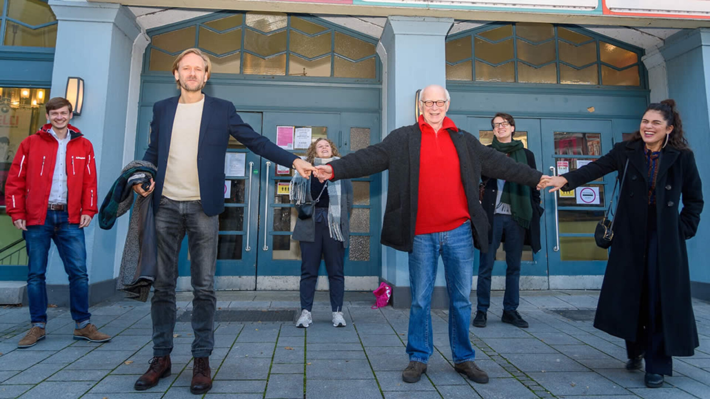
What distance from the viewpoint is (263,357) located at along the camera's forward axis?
10.9 feet

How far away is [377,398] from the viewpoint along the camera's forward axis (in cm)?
254

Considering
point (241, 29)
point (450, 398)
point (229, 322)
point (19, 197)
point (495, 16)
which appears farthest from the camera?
point (241, 29)

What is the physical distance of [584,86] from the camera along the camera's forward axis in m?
6.74

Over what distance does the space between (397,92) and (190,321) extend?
3648 mm

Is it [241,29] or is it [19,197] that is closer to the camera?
[19,197]

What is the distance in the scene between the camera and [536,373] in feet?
9.90

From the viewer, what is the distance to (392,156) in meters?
3.03

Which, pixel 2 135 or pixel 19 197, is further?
pixel 2 135

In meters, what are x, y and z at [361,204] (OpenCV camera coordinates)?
(0.10, 0.07, 6.40)

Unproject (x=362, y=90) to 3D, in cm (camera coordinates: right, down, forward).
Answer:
(11, -165, 646)

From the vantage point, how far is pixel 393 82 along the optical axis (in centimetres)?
559

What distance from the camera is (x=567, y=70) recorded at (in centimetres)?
682

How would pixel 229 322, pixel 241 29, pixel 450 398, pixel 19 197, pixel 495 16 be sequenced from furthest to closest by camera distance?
pixel 241 29
pixel 495 16
pixel 229 322
pixel 19 197
pixel 450 398

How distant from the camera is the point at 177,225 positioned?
2826 mm

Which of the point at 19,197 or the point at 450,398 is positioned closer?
the point at 450,398

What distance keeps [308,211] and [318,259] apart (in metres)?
0.54

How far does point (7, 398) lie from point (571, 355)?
389 centimetres

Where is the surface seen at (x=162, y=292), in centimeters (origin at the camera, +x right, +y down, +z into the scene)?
(-125, 61, 279)

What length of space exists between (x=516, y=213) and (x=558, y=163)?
2.65m

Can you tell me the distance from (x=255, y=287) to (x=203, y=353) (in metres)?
3.46

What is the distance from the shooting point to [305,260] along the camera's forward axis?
14.9ft

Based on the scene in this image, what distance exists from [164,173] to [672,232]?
3.47 m
